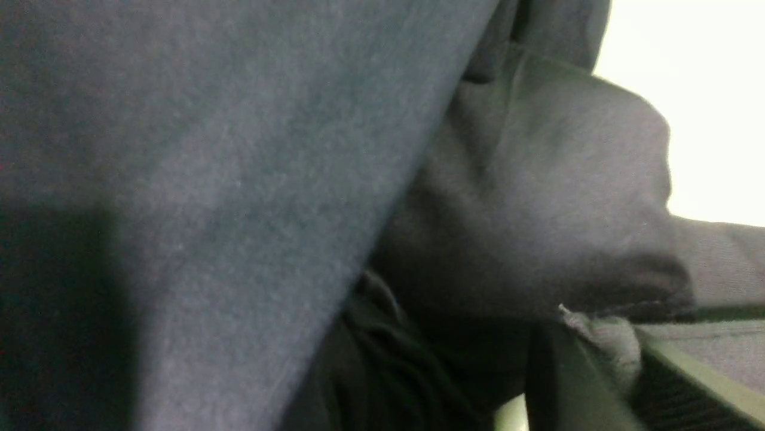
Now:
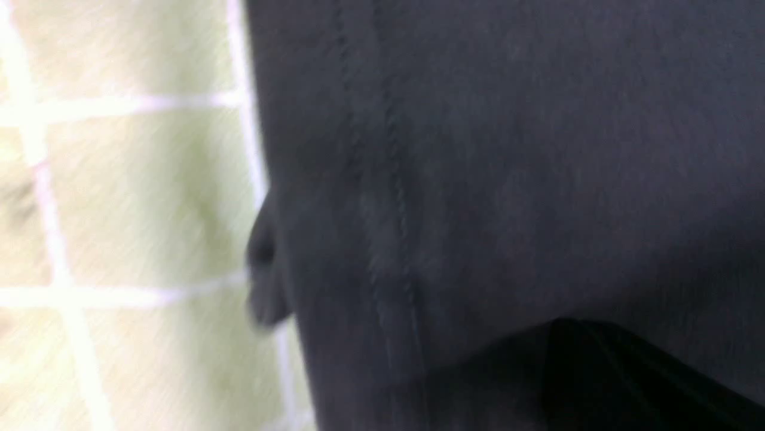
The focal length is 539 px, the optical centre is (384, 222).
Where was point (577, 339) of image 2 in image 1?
on the gripper
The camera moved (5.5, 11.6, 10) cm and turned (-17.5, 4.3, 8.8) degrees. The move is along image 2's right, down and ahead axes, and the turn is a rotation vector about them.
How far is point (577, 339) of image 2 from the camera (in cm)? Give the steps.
Match in image 1: it moves with the camera, so can't triangulate
Depth ≈ 10.4 cm
